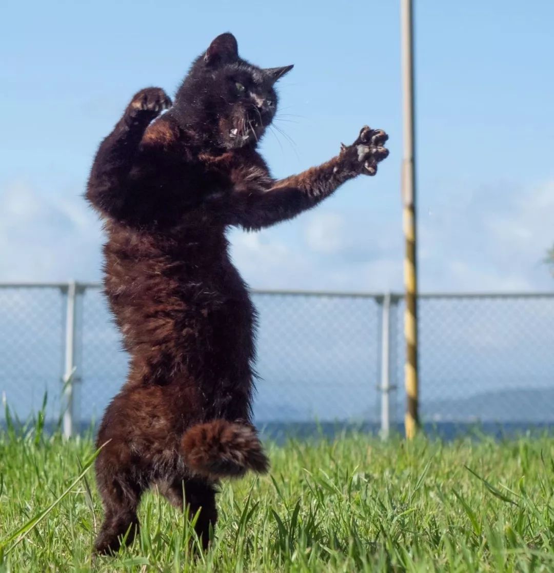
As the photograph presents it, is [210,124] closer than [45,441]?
Yes

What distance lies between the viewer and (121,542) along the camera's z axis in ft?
6.79

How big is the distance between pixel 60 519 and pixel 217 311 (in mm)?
970

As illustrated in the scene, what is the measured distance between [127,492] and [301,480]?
4.21 ft

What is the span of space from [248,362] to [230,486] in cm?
81

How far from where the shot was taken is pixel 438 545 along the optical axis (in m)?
2.12

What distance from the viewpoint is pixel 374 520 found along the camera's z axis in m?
2.33

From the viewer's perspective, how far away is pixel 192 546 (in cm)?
206

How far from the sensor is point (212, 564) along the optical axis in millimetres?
1936

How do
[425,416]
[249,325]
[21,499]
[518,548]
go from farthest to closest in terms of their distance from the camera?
[425,416]
[21,499]
[249,325]
[518,548]

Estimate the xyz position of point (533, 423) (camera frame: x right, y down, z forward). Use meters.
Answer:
(1.90, 1.02, 5.70)

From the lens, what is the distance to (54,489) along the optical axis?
2.92m

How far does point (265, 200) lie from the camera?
2.15 m

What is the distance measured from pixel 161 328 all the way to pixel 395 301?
5118mm

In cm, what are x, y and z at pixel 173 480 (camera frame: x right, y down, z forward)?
(-28, 53, 211)

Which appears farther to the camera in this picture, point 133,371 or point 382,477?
point 382,477

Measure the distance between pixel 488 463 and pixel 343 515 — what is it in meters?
1.80

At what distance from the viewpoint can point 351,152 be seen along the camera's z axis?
2135mm

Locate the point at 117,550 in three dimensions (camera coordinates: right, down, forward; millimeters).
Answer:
(-436, 722, 2102)

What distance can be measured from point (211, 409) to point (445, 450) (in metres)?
2.60

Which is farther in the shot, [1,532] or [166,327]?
[1,532]

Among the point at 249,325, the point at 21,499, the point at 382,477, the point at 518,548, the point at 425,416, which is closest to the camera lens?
the point at 518,548

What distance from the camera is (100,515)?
2.50 metres
